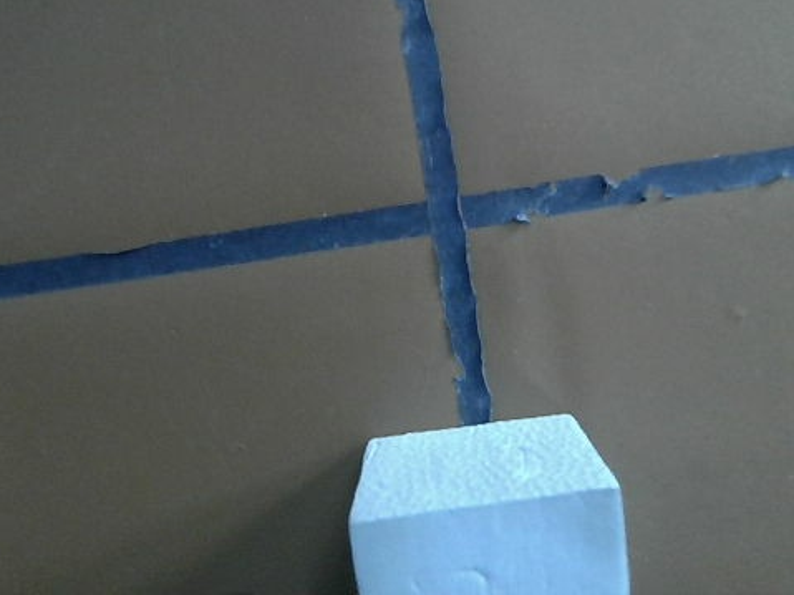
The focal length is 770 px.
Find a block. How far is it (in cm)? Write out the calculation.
Position in the image: (503, 507)
Edge pixels: (353, 504), (620, 504)
Apparent span = 620 - 353 = 267 px
Physical span ~ 5.8 cm
Depth = focal length * physical span / apparent span = 770 * 5.8 / 267 = 16.7 cm
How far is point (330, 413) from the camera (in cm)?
22.2
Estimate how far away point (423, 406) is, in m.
0.222
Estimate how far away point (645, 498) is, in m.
0.221
